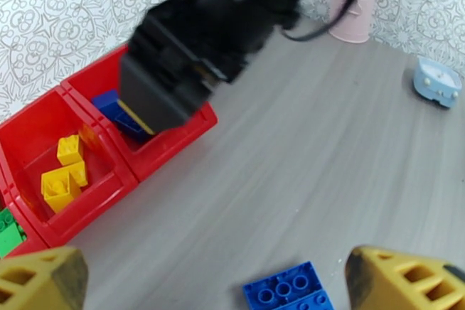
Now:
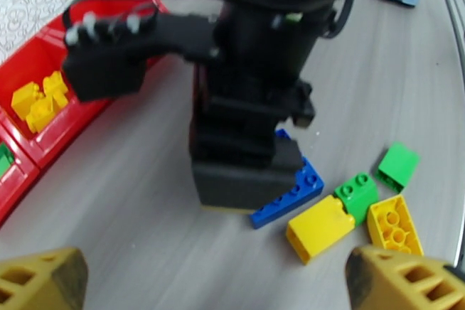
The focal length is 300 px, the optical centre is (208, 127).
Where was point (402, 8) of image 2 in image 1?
[438, 109]
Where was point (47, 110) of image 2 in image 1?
[64, 189]
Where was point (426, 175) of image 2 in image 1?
hidden
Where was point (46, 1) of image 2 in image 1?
[70, 37]
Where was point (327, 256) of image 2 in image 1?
out of view
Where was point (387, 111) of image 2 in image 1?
[407, 238]
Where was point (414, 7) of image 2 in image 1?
[449, 109]
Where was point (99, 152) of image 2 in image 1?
[116, 243]
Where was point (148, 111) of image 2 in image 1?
[172, 209]
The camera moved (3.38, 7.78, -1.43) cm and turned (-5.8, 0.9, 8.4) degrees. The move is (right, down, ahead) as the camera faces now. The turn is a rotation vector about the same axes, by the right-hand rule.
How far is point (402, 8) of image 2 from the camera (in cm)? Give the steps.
In image 1: (438, 109)
Lens distortion: too large to triangulate
Depth ≈ 38.5 cm
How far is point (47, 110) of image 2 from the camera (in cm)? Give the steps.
In image 1: (64, 189)
Lens distortion: too large to triangulate
Depth ≈ 30.6 cm
